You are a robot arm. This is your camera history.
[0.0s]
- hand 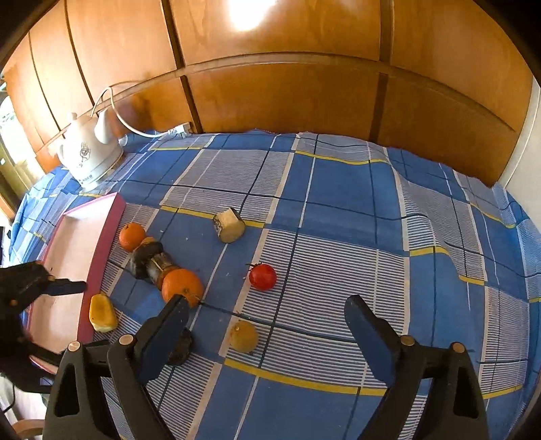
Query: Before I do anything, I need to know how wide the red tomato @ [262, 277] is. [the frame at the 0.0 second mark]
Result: About 1.1 in across.
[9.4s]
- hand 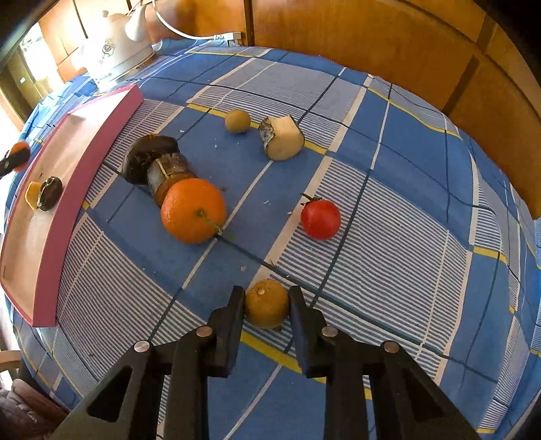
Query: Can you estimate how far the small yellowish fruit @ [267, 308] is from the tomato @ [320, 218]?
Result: About 2.4 in apart.
